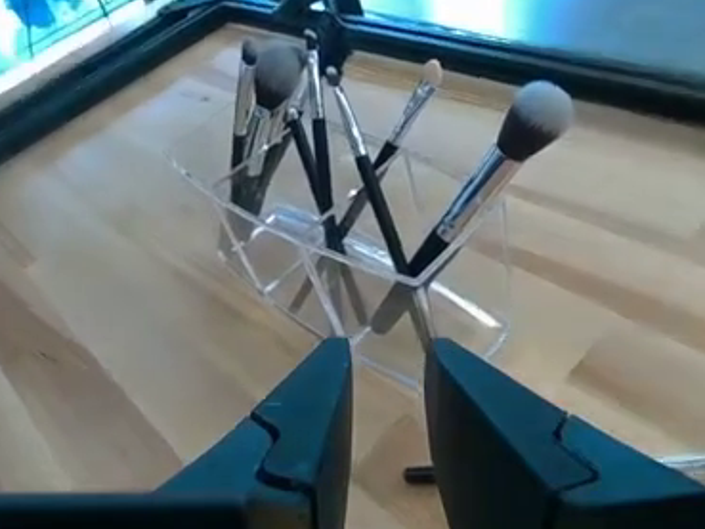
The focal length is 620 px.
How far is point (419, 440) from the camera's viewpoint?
0.854 feet

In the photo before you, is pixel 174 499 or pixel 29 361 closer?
pixel 174 499

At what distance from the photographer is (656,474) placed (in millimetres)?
63

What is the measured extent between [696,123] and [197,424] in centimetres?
31.7

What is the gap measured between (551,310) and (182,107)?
380mm

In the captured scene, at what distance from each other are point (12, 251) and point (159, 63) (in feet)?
0.876

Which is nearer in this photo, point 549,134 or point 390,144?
point 549,134

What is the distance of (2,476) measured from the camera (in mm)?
302

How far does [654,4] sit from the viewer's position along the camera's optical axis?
2.062 m

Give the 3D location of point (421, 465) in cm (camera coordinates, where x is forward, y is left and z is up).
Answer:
(25.2, -2.8, -8.1)

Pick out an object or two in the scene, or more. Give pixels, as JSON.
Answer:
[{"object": "clear plastic holder", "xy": [346, 274]}]

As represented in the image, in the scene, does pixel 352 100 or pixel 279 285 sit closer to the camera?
pixel 279 285

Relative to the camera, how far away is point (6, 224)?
1.558 ft

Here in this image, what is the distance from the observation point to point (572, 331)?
0.279 meters

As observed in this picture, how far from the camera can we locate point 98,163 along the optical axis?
1.655 ft

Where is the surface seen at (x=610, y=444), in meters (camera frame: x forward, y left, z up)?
(0.069, -0.028, -0.020)

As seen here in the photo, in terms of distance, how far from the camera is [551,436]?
0.070 metres

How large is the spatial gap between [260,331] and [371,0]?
8.582 feet
